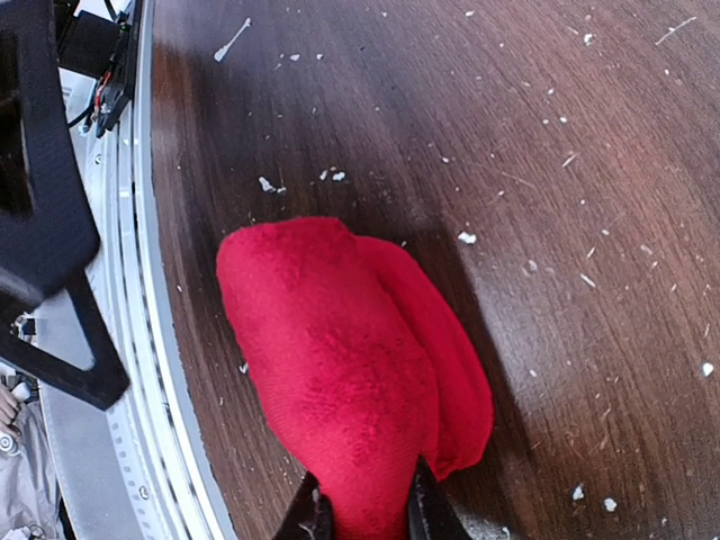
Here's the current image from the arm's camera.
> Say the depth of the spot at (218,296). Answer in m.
Approximately 0.160 m.
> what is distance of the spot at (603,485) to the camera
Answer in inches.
It's 2.9 in away.
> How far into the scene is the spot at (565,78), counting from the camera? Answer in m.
0.086 m.
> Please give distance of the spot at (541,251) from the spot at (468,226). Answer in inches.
The distance is about 0.8 in.
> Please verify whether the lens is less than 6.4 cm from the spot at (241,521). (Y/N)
N
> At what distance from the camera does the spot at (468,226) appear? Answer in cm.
Roughly 10.0 cm.
